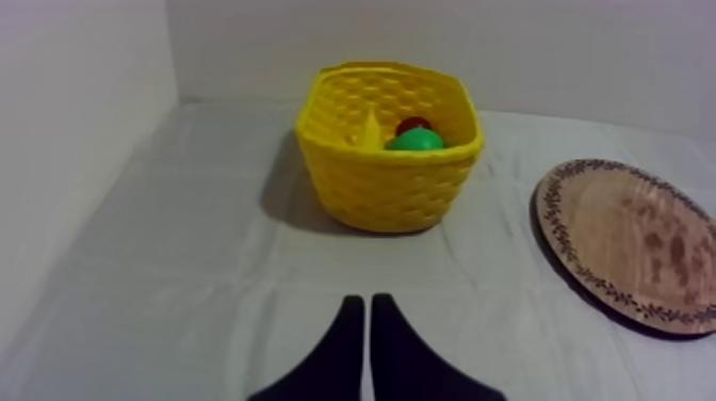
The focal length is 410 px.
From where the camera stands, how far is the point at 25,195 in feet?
1.107

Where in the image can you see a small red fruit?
[413,125]

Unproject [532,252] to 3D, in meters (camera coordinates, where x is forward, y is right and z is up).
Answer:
(0.425, 0.193, -0.052)

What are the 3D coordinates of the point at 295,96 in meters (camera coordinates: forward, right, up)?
(0.704, -0.109, 0.190)

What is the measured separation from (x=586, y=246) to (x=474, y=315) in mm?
176

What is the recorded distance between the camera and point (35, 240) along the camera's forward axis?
1.167 feet

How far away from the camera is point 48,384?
0.275 metres

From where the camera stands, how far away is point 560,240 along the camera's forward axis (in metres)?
0.425

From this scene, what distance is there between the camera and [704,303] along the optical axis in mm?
342

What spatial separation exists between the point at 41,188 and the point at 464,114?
501mm

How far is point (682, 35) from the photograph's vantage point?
0.568 meters

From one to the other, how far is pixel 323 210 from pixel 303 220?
1.08 inches

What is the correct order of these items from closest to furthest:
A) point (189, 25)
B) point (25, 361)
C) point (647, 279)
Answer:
1. point (25, 361)
2. point (647, 279)
3. point (189, 25)

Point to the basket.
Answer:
(389, 144)

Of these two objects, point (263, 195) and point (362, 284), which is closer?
point (362, 284)

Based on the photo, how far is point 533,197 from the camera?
503 mm

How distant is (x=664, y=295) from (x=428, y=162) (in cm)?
31.2

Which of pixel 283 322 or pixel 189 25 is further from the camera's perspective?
pixel 189 25

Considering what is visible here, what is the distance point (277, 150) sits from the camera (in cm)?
58.2
